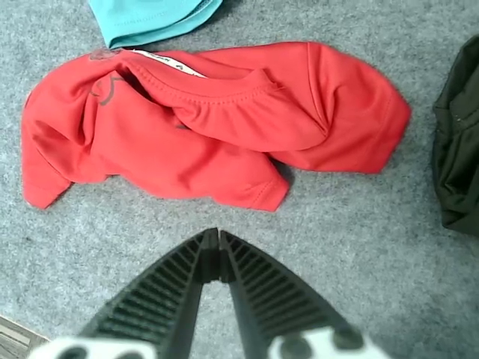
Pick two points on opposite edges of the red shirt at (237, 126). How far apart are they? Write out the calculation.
Real size ≈ 28.7 cm
Edge pixels: (21, 126), (406, 126)
Size in pixels = 406 - 21 = 385 px
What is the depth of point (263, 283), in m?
0.10
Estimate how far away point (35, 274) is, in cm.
29.9
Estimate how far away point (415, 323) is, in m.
0.25
